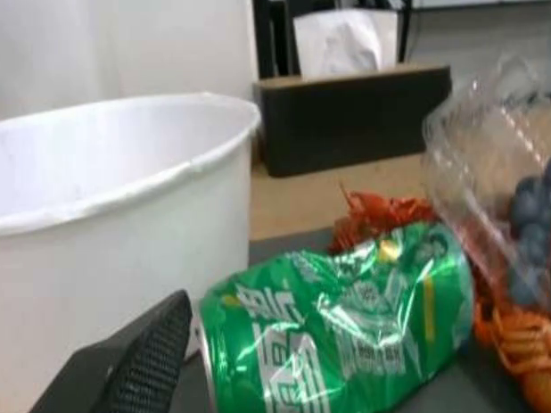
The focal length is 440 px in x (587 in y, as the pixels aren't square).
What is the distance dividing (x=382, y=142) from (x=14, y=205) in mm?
367

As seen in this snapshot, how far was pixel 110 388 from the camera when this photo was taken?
85 millimetres

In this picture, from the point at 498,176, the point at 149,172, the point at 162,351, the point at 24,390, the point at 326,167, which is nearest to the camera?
the point at 162,351

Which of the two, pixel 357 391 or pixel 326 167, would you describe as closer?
pixel 357 391

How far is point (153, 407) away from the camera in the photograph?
0.098 metres

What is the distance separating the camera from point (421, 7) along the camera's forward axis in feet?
7.607

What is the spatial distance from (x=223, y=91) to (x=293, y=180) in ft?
0.425

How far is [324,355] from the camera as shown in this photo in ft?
0.633

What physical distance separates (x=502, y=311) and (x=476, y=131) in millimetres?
117

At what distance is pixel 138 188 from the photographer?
0.202 m

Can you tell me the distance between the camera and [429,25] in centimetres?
253.2

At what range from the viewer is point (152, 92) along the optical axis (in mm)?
536

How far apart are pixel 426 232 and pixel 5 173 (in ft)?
0.996

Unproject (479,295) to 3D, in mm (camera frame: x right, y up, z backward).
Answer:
(117, -38, -235)

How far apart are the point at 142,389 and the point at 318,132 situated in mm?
418

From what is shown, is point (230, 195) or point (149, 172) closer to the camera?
point (230, 195)

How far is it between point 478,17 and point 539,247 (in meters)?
2.734

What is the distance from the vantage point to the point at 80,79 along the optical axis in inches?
21.96

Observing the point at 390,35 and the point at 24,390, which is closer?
the point at 24,390

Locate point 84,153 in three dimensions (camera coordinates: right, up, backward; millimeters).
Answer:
(-154, 31, -378)

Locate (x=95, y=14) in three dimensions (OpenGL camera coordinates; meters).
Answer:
(-0.201, 0.162, -0.533)

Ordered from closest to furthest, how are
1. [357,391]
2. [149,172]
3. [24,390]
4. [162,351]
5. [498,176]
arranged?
1. [162,351]
2. [357,391]
3. [24,390]
4. [498,176]
5. [149,172]

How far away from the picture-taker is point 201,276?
247 mm
